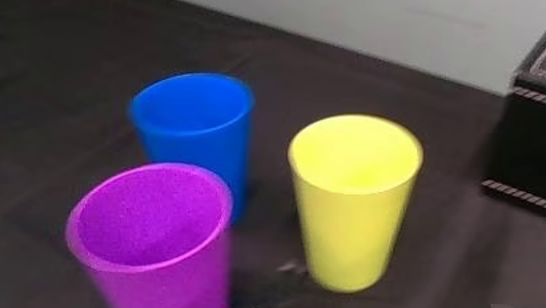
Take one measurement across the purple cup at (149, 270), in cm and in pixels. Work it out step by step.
Real size ≈ 5.9 cm
Endpoints: (107, 299), (229, 217)
Size in the image = √((229 − 107)² + (299 − 217)²) = 147 px
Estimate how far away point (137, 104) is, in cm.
28.5
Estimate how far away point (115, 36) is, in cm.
53.6
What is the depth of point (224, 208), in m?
0.228
